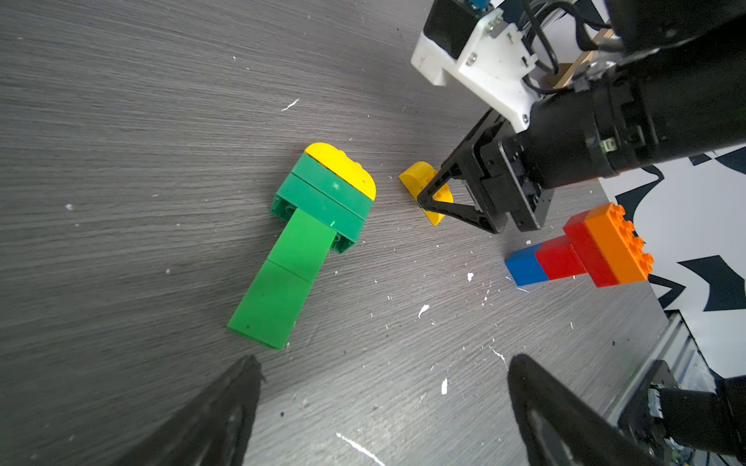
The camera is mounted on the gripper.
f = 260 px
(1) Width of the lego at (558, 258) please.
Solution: 3.6 centimetres
